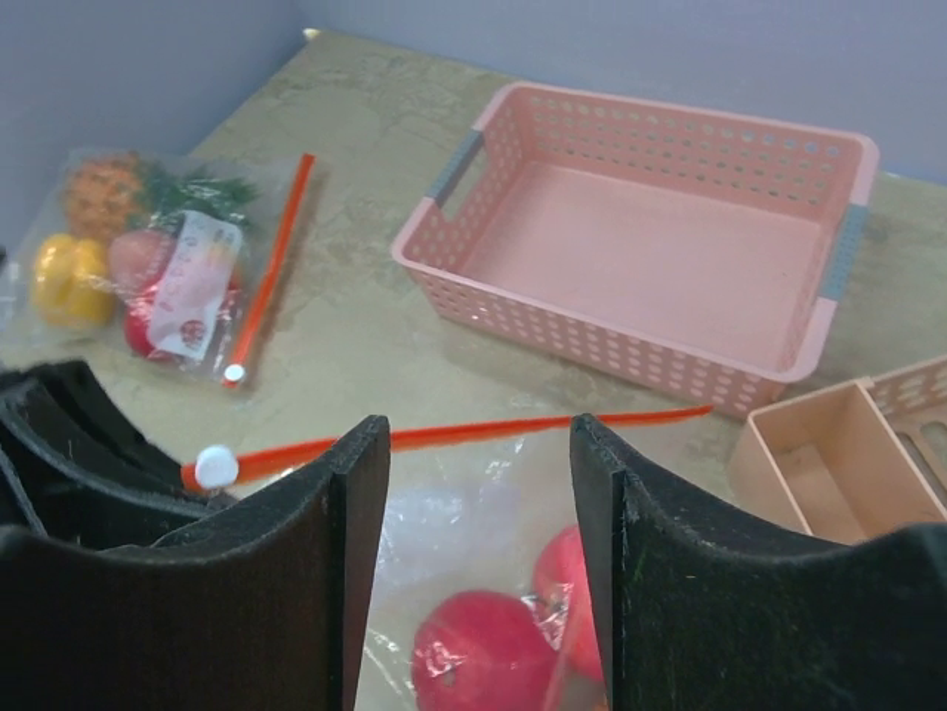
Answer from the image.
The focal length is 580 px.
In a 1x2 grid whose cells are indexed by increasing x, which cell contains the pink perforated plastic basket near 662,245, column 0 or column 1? Column 1.
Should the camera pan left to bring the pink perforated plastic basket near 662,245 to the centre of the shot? No.
